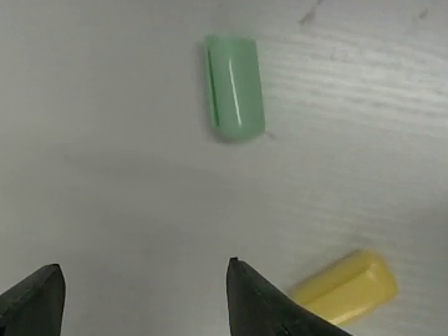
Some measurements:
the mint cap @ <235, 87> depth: 20.9 cm.
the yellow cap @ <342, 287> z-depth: 20.7 cm.
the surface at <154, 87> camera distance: 22.0 cm.
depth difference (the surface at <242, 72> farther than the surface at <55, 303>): 7.7 cm.
